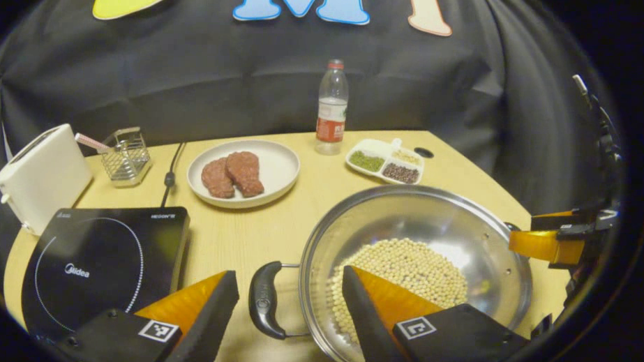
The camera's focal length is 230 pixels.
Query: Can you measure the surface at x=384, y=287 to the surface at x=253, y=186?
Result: 29.3 cm.
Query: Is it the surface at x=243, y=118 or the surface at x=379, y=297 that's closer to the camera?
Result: The surface at x=379, y=297.
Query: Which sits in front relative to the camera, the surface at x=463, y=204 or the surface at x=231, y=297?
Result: The surface at x=231, y=297.
